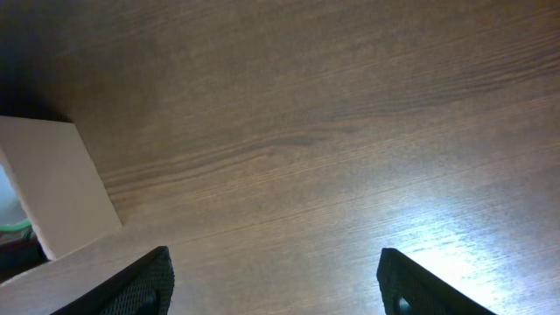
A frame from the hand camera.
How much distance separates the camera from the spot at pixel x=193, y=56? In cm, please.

32.3 cm

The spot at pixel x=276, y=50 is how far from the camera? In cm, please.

31.9 cm

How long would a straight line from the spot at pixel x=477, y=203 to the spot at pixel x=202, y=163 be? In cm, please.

31.5 cm

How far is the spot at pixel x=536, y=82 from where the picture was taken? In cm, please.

30.9 cm

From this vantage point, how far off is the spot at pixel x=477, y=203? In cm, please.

31.8 cm

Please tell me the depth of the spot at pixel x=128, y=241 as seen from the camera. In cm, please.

33.5 cm

